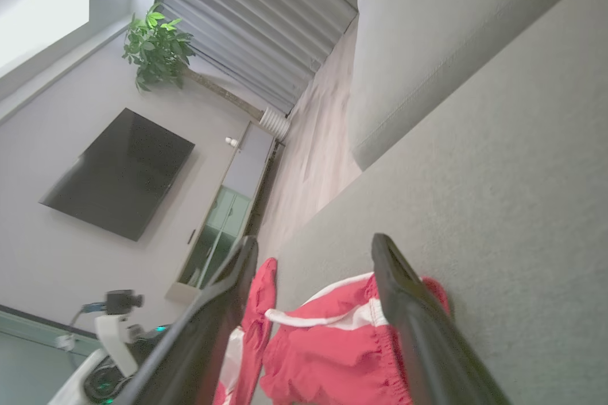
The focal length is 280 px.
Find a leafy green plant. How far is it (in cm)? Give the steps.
Pixel: (158, 50)
Opposite edges: (143, 89), (167, 22)
Apparent size = √((167 − 143)² + (89 − 22)²) = 71 px
True size ≈ 74.1 cm
Depth = focal length × true size / apparent size = 280 × 74.1 / 71 = 292.2 cm
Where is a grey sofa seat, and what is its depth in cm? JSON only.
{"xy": [432, 34], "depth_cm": 53.5}
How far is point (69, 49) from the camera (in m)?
2.58
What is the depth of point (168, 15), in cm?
339.3
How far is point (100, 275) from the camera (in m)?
2.07
